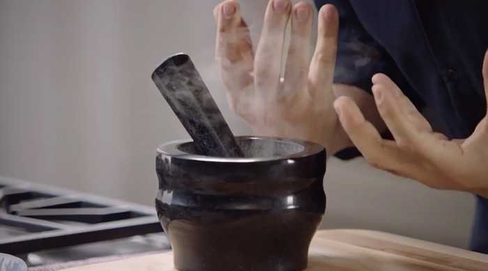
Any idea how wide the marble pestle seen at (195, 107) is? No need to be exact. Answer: ~3 cm
